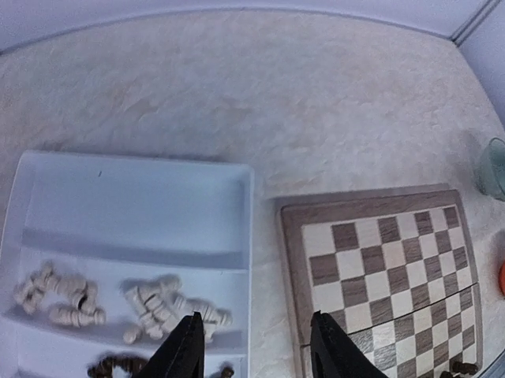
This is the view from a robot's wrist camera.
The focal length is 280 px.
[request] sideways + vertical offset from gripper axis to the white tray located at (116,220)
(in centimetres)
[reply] Left by 14.5 cm and down by 6.1 cm
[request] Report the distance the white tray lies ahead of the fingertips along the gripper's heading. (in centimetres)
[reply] About 16.6 cm
